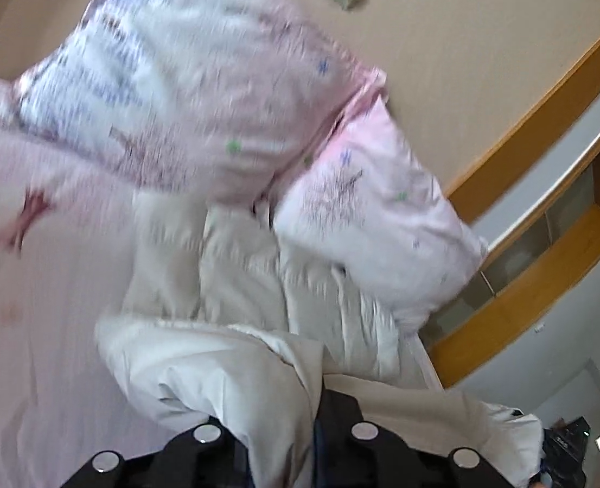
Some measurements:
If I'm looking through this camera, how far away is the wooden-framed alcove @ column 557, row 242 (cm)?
roughly 147 cm
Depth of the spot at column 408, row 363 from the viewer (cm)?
roughly 55 cm
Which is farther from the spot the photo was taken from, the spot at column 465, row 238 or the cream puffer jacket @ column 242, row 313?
the spot at column 465, row 238
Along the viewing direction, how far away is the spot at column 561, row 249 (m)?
roughly 1.44 m
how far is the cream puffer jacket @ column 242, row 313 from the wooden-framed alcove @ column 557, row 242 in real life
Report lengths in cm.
roughly 191 cm
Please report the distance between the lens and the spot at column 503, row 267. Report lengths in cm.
roughly 151 cm
